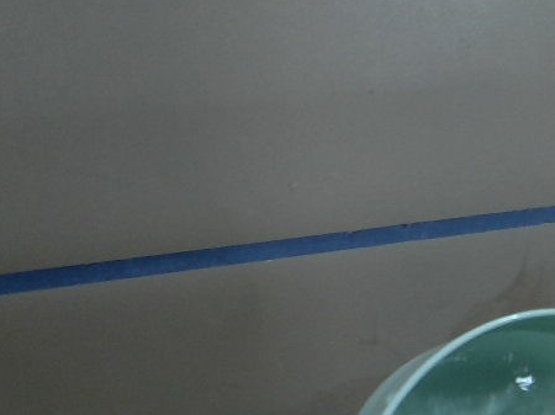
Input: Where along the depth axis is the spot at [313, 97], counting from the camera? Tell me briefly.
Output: 31.2 cm or so.
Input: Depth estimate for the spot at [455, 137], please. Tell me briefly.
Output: About 32.3 cm from the camera.
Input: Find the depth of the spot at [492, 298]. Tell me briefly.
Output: Approximately 31.6 cm.
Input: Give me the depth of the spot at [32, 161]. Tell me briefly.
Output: Around 28.6 cm.
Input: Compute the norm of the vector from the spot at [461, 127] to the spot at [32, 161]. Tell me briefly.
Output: It comes to 22.9 cm.
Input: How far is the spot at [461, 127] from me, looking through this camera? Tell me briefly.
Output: Estimated at 32.4 cm.
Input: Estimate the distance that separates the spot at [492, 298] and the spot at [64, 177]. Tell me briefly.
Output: 23.6 cm
